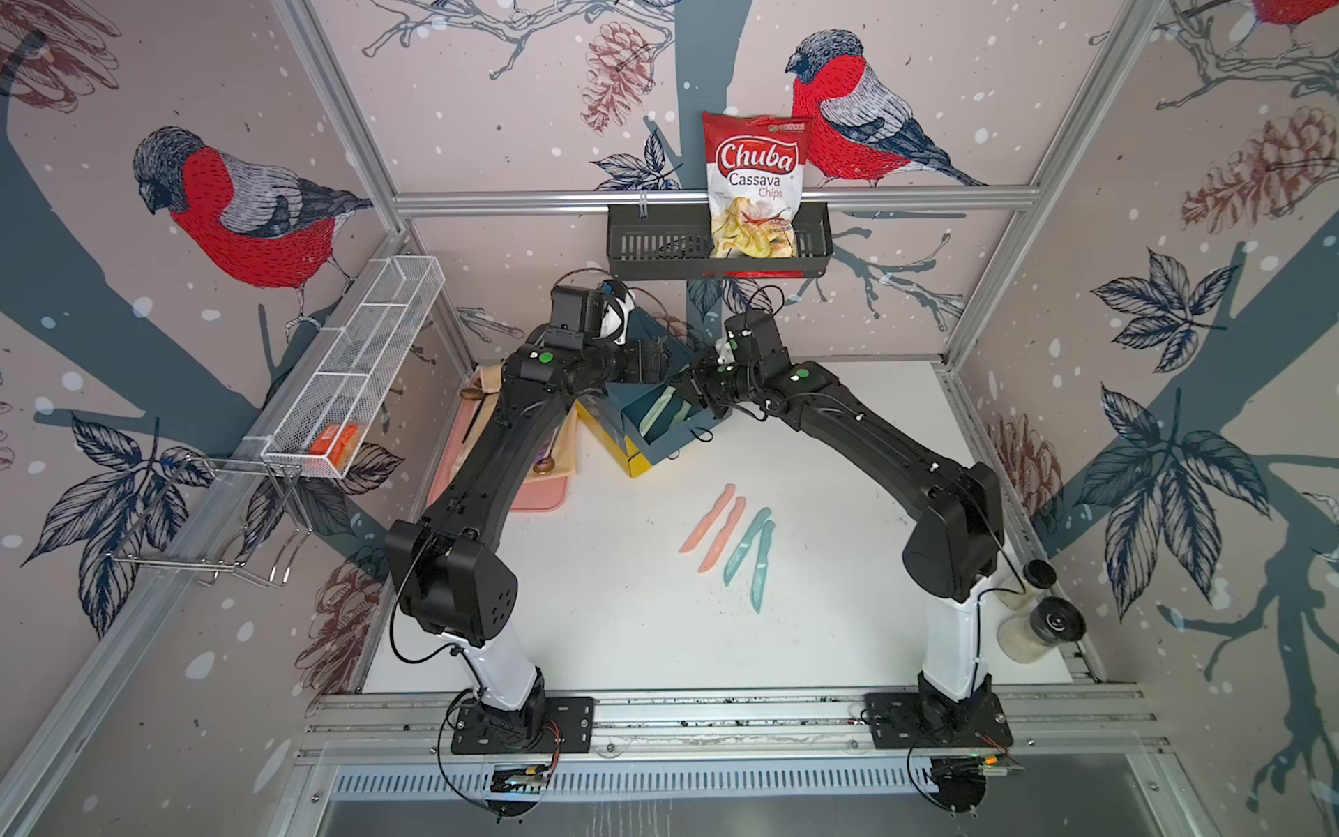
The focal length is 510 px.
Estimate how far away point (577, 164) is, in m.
0.925
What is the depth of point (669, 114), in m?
0.872
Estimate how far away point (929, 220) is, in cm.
103.4
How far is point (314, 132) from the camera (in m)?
0.784
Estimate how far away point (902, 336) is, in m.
1.243
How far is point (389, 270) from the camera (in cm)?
90.5
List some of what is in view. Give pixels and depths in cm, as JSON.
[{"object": "orange item in shelf", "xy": [341, 451], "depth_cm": 66.8}, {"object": "Chuba cassava chips bag", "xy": [755, 164], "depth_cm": 83.3}]
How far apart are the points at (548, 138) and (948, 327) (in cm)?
98.4
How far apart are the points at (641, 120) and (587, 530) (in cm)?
74.4
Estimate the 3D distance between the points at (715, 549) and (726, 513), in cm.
7.8
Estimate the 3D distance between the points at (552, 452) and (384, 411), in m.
0.320
